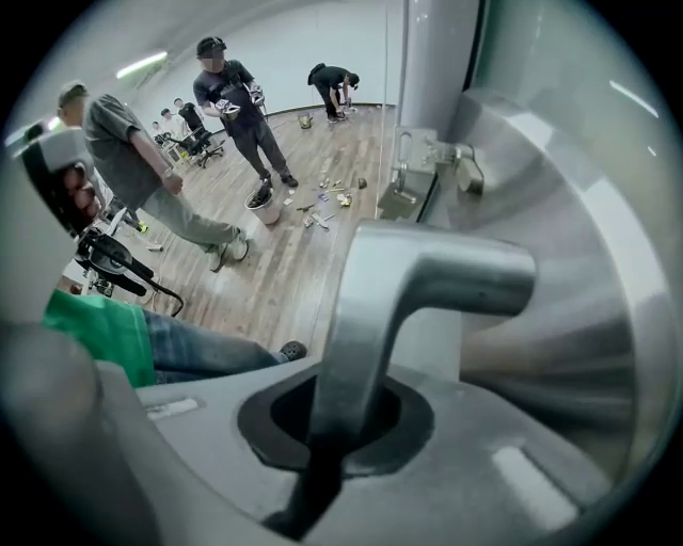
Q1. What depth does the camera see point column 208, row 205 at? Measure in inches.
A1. approx. 66.2 in

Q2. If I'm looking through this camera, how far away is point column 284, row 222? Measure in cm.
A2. approx. 136.7 cm

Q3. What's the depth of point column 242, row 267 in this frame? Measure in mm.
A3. approx. 1271 mm

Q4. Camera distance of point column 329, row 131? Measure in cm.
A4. approx. 217.7 cm

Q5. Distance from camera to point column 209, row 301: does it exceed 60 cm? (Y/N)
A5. Y

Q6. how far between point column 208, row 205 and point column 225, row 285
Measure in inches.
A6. approx. 53.7 in

